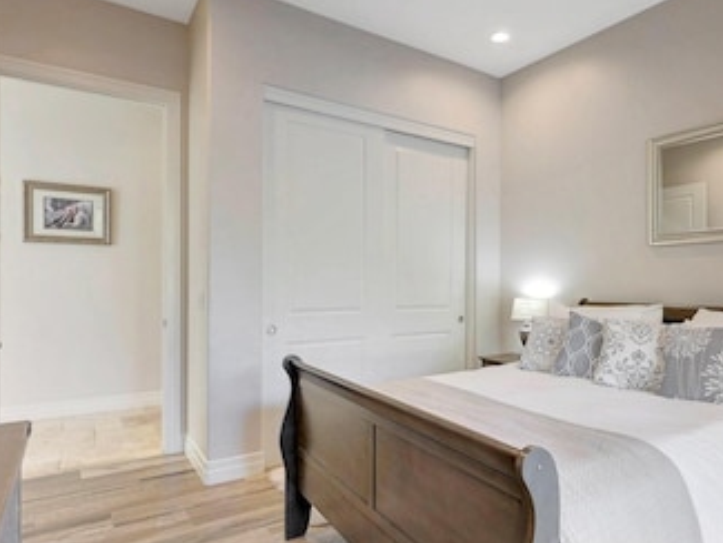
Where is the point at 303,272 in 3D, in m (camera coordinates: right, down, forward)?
(-0.36, 0.01, 3.73)

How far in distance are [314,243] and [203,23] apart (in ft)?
5.15

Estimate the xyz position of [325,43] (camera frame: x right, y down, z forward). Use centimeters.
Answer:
(-21, -161, 376)

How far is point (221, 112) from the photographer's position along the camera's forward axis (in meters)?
3.39

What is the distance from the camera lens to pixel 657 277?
3228 mm

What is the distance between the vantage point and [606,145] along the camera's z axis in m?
3.61

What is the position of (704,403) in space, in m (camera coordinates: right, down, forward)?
(1.54, 0.59, 2.12)

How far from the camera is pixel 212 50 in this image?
3359 mm

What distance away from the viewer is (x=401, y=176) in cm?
418

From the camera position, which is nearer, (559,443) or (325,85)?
(559,443)

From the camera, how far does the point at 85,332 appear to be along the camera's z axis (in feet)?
17.1

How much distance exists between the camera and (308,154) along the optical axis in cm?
375

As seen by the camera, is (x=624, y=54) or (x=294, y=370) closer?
(x=294, y=370)

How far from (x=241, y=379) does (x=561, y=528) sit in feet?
8.39

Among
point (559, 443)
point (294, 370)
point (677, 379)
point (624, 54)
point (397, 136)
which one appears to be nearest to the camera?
point (559, 443)

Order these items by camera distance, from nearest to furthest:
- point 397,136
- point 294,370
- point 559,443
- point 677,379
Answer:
point 559,443
point 677,379
point 294,370
point 397,136

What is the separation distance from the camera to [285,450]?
2.71 metres

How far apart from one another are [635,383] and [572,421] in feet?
2.67

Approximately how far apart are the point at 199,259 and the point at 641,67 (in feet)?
10.7

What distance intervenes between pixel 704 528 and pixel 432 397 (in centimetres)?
120

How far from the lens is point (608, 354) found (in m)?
2.67

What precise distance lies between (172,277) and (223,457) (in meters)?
1.34

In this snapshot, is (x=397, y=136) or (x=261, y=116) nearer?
(x=261, y=116)
